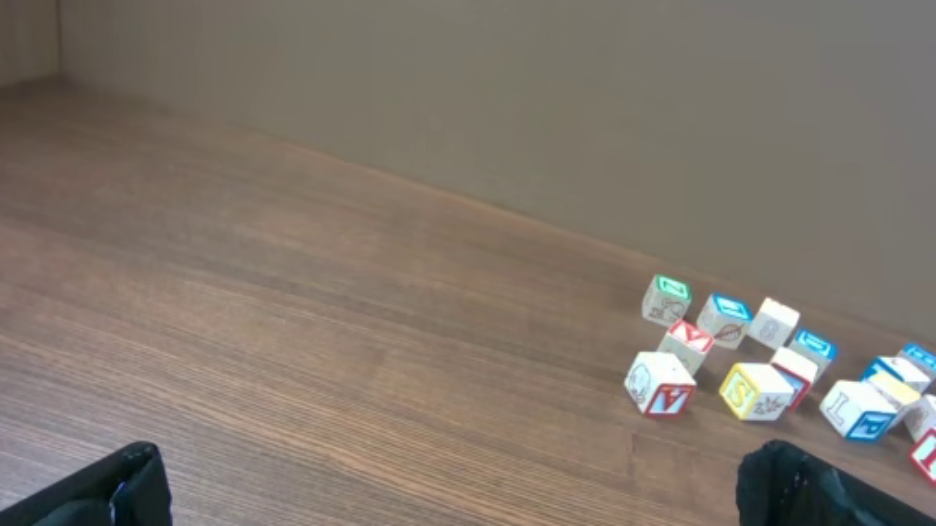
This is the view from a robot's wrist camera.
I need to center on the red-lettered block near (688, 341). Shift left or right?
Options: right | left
right
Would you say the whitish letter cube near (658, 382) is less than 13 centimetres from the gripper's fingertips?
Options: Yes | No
No
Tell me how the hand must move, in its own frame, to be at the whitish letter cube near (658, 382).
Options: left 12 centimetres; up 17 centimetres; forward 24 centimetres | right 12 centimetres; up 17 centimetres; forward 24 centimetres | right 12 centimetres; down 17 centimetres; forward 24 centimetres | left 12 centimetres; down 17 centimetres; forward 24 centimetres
right 12 centimetres; down 17 centimetres; forward 24 centimetres
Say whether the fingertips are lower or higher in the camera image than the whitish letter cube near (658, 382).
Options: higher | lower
lower
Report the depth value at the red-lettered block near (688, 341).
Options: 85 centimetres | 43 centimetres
43 centimetres
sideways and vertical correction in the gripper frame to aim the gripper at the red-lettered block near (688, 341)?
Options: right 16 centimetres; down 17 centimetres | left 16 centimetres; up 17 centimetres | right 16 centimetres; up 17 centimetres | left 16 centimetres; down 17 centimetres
right 16 centimetres; down 17 centimetres
